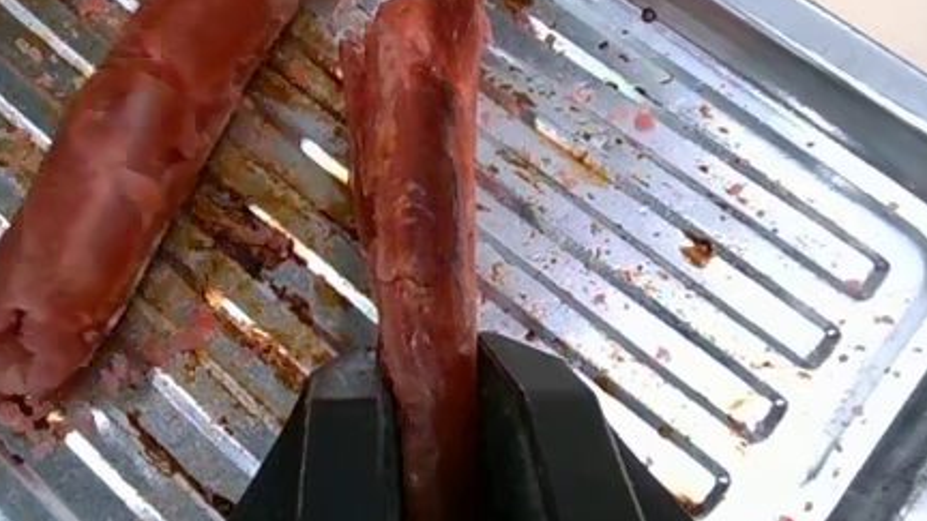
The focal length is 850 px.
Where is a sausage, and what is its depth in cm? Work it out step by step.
Pixel: (146, 121)
Opposite edges: (94, 75), (213, 143)
Span in the image = √((213 - 94)² + (143 - 75)²) = 137 px
Physical span ≈ 1.8 cm
Distance from the camera = focal length · physical span / span in the image = 850 · 1.8 / 137 = 11.2 cm
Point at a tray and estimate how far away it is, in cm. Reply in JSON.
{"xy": [799, 260], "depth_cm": 12.8}
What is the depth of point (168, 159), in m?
0.113
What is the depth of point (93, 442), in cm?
11.1
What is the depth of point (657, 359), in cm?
12.1
